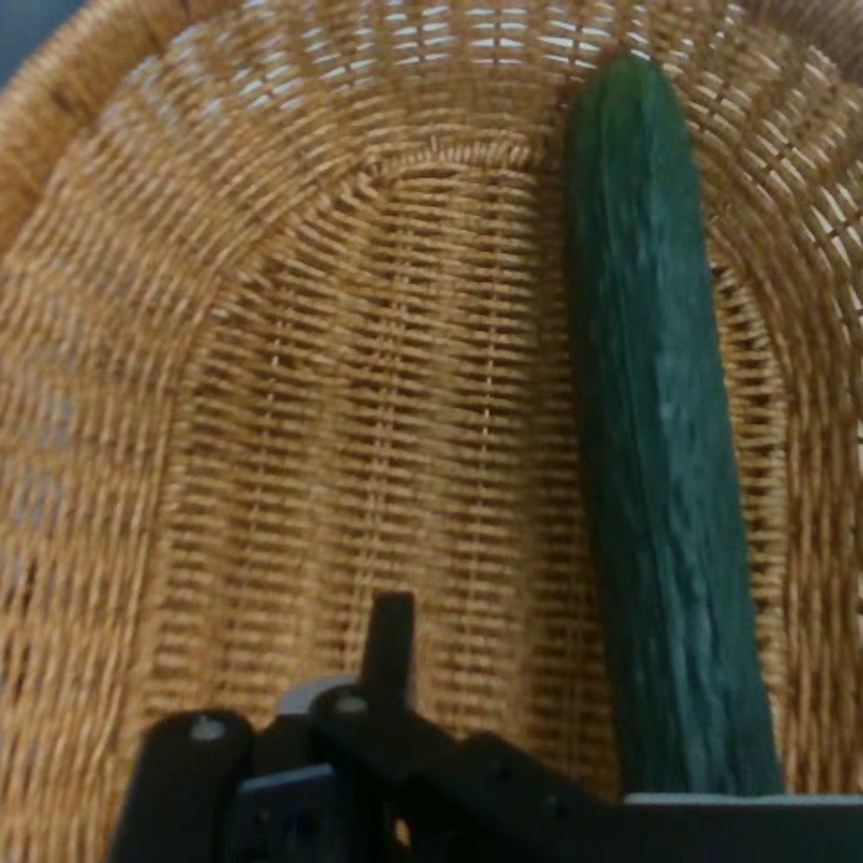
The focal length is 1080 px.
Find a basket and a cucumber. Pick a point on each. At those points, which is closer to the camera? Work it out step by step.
Basket: at (254, 450), depth: about 30.3 cm
Cucumber: at (660, 450), depth: about 25.5 cm
Comparison: 25.5 < 30.3
Closer to the camera: cucumber
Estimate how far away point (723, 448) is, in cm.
26.1
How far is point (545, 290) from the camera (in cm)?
31.2
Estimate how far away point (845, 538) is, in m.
0.28
